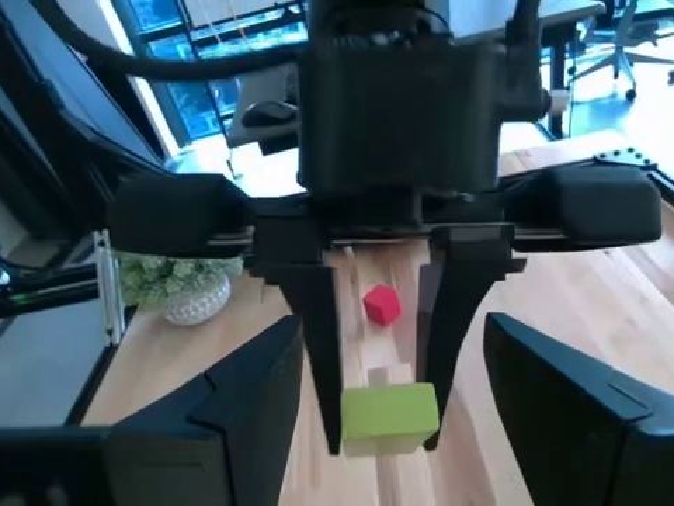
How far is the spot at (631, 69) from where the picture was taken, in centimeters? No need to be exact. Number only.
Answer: 299
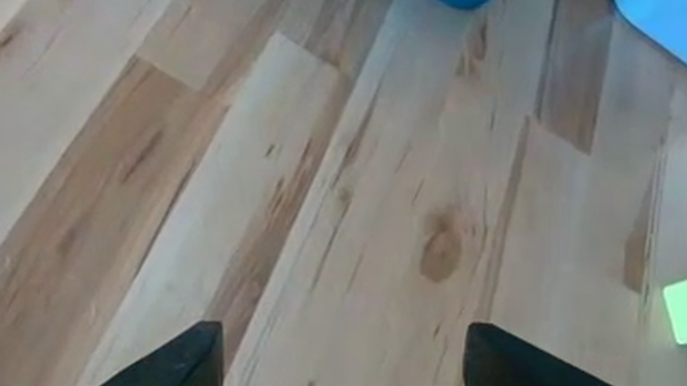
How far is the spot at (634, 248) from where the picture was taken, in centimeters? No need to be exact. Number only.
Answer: 33
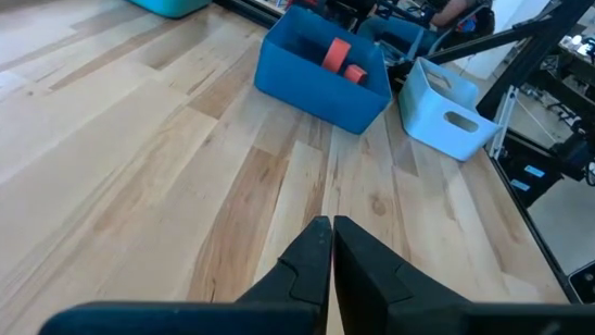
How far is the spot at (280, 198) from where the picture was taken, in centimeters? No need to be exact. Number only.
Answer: 33
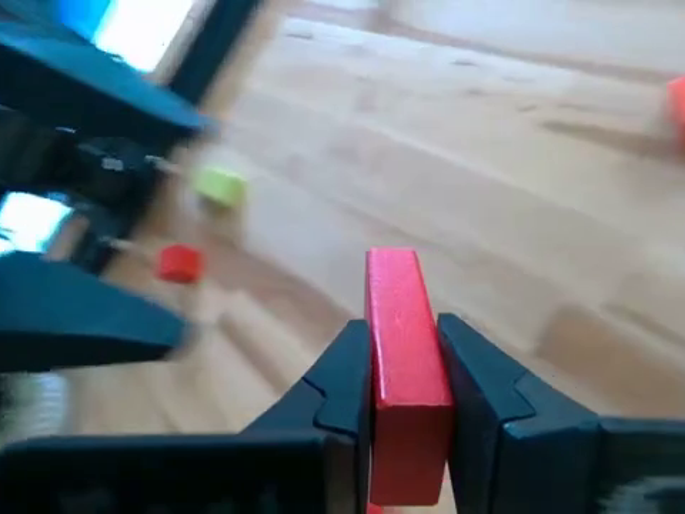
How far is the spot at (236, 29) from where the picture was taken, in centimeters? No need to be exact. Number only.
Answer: 58
